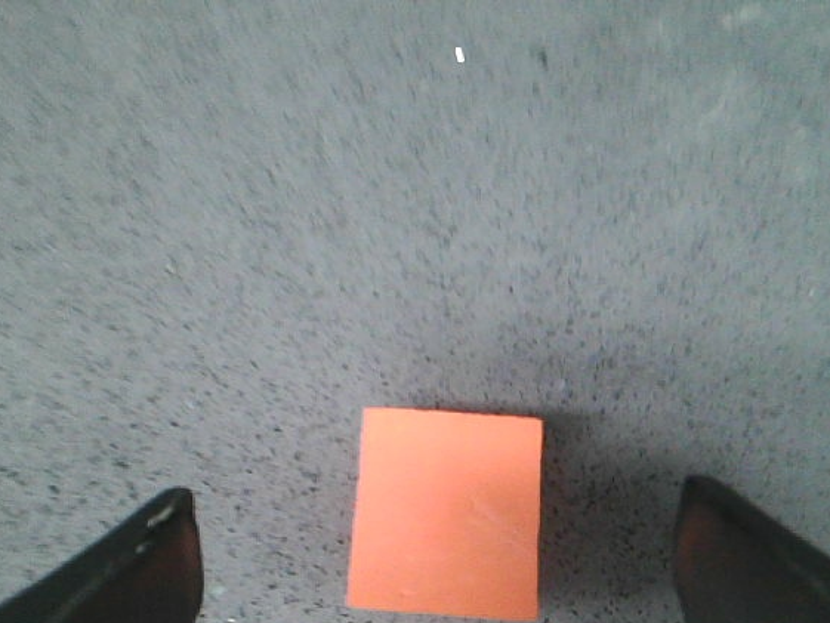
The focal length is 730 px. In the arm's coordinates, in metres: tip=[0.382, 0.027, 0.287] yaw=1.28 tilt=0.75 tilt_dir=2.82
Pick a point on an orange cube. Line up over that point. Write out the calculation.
Orange cube: at (446, 531)
Spot straight below the gripper: (443, 588)
Offset right in the image ≈ 0.001 m
Offset up in the image ≈ 0.017 m
Image right, in the arm's axes = (cos(yaw), sin(yaw)) = (cos(1.28), sin(1.28)) = (0.287, 0.958)
Image up, in the arm's axes = (-sin(yaw), cos(yaw)) = (-0.958, 0.287)
Move = offset right × image right + offset up × image up = 0.001 × (0.287, 0.958) + 0.017 × (-0.958, 0.287) = (-0.016, 0.006) m
Goal = tip + move = (0.382, 0.027) + (-0.016, 0.006) = (0.366, 0.033) m
Distance to move = √((-0.016)² + 0.006²) = 0.017 m
Lined up before moving (within 0.02 m)? 0.017 < 0.02, so yes
